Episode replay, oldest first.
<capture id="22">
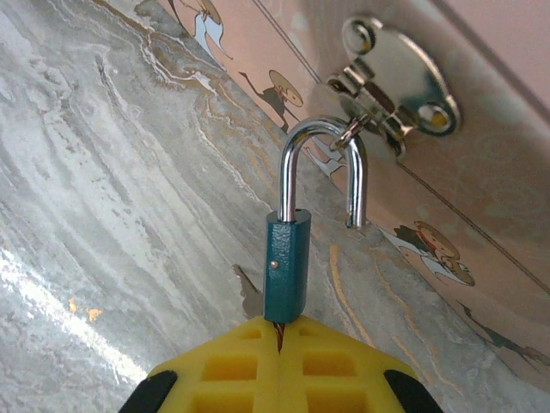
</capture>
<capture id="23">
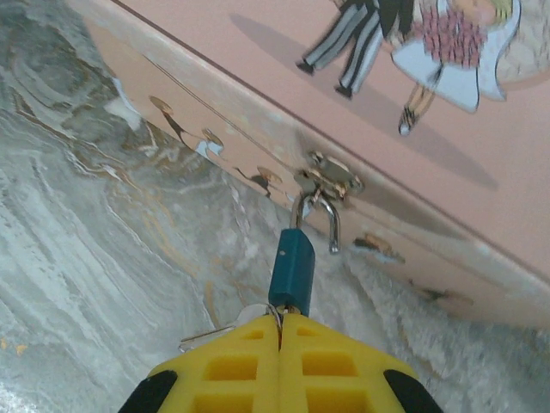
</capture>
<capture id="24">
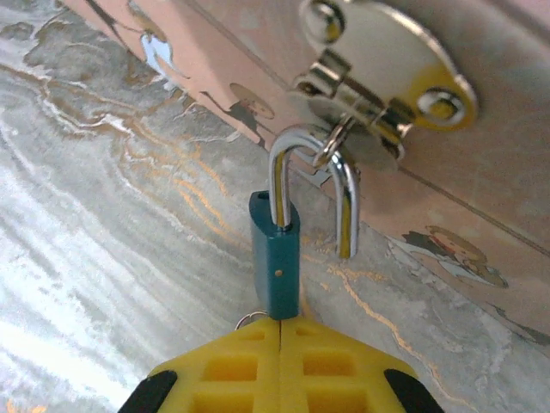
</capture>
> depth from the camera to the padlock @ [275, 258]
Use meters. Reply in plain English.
The camera is 0.081 m from the padlock @ [275, 258].
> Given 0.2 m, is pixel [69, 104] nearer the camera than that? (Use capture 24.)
Yes.
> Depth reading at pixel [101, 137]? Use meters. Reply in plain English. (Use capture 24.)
I'd estimate 0.110 m.
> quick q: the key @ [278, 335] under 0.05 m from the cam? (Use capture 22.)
No.
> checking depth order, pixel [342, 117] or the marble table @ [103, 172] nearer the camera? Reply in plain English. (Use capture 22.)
Going with pixel [342, 117].
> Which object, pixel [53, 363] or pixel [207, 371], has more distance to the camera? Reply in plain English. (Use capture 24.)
Pixel [53, 363], I'd say.
